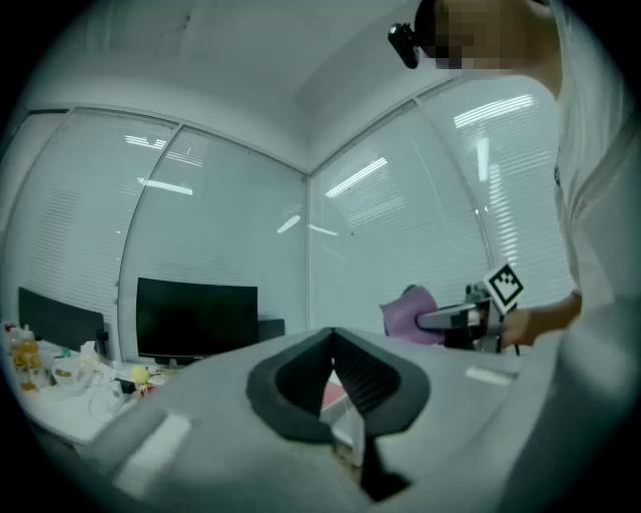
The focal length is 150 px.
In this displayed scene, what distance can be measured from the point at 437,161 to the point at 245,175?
133.2 cm

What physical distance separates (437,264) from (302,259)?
100.0 centimetres

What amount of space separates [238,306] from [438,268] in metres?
1.018

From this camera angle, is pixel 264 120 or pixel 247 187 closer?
pixel 247 187

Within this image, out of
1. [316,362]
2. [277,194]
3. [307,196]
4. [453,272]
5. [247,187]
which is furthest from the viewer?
[307,196]

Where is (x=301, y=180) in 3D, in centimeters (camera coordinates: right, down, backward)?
(-25.6, -77.9, -147.3)

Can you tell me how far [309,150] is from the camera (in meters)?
1.590

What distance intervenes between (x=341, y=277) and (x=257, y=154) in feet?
4.275

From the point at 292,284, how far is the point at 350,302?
0.499 metres

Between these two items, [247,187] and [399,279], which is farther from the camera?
[247,187]

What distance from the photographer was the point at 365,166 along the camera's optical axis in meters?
0.979

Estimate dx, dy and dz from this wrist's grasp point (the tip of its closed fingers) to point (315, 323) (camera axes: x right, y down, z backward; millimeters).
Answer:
(-91, 485, -1026)

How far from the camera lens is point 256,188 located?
1120 millimetres

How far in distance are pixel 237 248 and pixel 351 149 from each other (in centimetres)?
117.8

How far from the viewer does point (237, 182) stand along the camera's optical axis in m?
1.015

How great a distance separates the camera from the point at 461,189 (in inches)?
21.16

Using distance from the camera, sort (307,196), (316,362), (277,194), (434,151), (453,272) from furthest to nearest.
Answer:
(307,196)
(277,194)
(434,151)
(453,272)
(316,362)

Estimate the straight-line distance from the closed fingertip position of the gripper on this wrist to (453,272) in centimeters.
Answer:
70.0

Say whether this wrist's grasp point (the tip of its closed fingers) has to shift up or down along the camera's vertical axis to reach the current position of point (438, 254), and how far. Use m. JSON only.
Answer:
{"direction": "up", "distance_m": 0.055}

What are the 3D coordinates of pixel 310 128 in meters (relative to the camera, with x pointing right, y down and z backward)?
(-0.210, -1.715, -1.689)

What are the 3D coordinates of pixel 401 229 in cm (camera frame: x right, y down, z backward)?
(39.8, -13.6, -75.4)

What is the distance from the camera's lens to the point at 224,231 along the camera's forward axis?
2.977ft

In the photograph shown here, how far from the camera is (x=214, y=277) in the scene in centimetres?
82.1

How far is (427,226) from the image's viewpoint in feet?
2.148

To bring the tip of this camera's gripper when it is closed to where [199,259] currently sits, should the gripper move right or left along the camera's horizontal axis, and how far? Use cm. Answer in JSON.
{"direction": "left", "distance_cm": 78.9}

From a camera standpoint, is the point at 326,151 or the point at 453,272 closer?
the point at 453,272

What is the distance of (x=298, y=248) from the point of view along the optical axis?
4.248 ft
